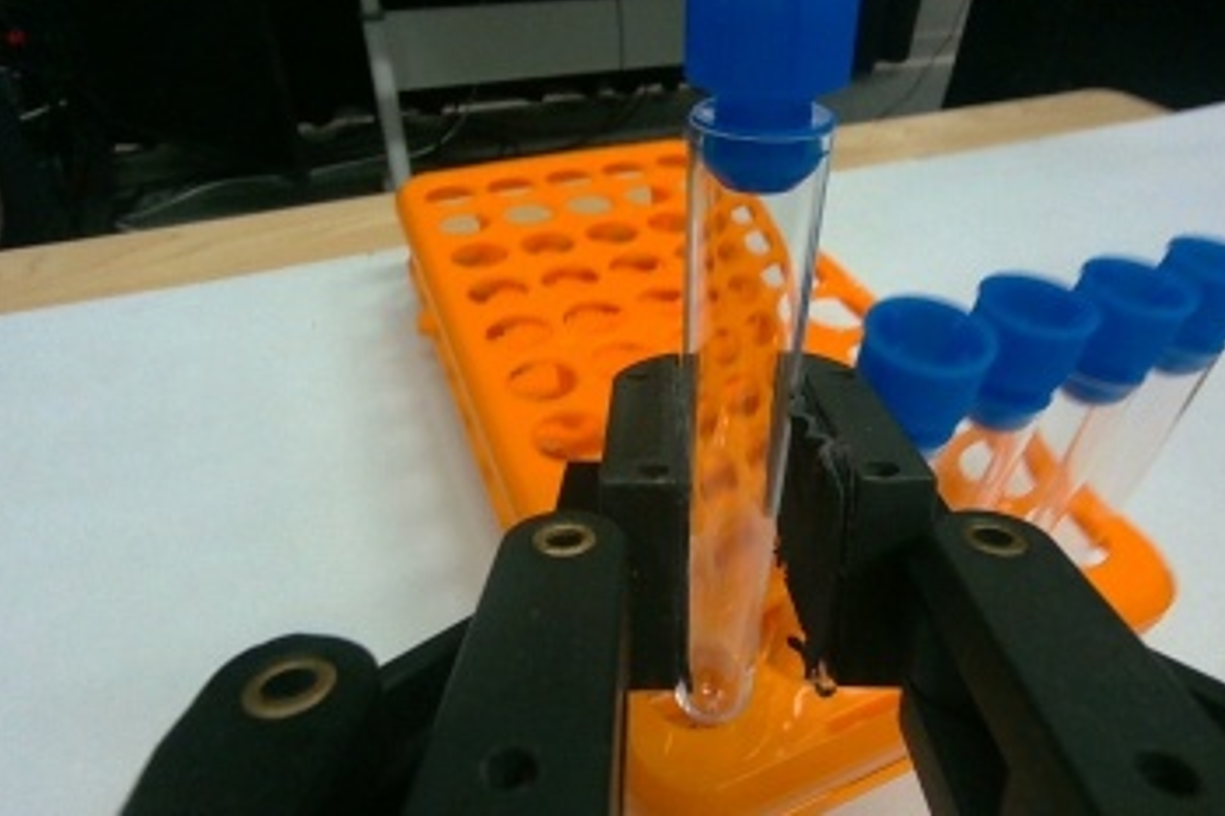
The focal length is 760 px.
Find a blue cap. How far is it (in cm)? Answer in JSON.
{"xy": [1041, 316], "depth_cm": 10.8}
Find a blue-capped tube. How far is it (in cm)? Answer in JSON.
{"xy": [771, 26], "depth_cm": 5.5}
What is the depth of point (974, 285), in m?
0.336
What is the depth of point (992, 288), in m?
0.108
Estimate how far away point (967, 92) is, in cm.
143.8
